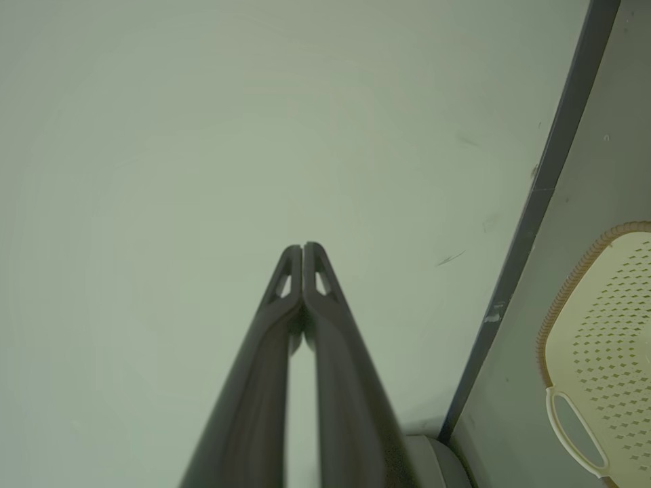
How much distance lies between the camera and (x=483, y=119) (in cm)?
53.3

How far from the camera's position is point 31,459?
0.945 meters

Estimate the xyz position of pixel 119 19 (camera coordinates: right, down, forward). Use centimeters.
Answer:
(-24.8, -27.1, 37.0)

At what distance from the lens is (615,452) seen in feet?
1.375

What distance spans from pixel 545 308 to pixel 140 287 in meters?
0.780

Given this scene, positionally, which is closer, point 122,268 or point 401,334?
point 122,268

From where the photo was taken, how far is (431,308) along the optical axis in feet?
2.594

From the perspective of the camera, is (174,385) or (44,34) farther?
(174,385)

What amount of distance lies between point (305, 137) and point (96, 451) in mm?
1168

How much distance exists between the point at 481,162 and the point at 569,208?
171mm

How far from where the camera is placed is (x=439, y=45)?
18.02 inches

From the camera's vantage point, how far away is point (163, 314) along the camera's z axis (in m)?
0.663

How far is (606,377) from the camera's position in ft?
1.582

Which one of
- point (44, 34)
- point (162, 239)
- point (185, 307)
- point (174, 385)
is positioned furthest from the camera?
point (174, 385)

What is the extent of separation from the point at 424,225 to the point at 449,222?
46mm

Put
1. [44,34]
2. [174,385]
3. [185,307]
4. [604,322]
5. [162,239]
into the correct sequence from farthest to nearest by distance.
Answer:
[174,385] > [185,307] > [162,239] > [604,322] > [44,34]

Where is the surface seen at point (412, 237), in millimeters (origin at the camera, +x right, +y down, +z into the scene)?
(161, -12, 654)

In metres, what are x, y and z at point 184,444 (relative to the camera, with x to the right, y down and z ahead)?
(-0.437, 0.627, 0.999)

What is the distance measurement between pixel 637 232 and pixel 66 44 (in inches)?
25.94

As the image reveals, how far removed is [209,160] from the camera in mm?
497

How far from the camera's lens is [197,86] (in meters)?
0.433

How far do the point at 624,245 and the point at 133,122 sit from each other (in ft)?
1.984

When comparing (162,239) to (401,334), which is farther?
(401,334)
